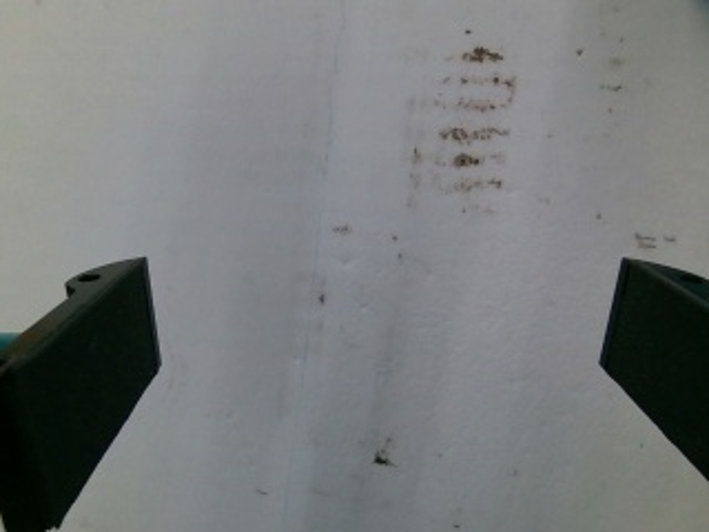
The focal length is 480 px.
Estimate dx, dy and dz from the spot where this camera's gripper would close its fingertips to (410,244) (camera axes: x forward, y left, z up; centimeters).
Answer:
(9.7, -1.9, 1.7)

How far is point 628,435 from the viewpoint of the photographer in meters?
0.204

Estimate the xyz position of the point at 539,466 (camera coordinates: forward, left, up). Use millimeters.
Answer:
(207, -79, -86)

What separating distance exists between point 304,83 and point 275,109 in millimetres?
17

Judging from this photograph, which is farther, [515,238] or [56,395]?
[515,238]

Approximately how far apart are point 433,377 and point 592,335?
69 mm

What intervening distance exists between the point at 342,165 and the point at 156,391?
136mm

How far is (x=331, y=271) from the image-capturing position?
21.4 cm

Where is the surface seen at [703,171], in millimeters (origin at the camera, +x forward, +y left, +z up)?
(199, -142, 38)

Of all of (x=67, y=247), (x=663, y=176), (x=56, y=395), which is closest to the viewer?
(x=56, y=395)

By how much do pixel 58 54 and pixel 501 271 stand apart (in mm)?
231

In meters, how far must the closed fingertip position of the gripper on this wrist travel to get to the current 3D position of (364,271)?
0.099

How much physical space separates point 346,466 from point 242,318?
3.21 inches

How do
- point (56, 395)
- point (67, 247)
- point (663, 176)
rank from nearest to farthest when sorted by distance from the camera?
point (56, 395) → point (663, 176) → point (67, 247)

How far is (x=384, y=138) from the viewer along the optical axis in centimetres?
21.1

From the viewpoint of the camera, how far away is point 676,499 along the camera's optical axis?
20.2 cm

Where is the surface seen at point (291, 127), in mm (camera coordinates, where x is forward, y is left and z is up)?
(215, 29, 62)

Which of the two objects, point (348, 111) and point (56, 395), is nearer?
point (56, 395)

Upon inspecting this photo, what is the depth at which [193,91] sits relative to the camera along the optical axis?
0.719 ft

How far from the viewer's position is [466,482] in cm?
21.0

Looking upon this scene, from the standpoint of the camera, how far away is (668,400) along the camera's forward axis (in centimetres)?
8.6

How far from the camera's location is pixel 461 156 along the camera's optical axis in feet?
0.683

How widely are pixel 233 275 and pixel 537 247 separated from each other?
5.26 inches

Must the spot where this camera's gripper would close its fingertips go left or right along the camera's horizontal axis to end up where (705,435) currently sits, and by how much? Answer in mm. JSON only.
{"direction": "right", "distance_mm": 50}

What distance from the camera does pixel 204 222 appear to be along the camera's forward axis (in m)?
0.219

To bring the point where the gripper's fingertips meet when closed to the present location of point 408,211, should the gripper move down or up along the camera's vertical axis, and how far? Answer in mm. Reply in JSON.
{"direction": "up", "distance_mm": 31}

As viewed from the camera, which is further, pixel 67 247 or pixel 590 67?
pixel 67 247
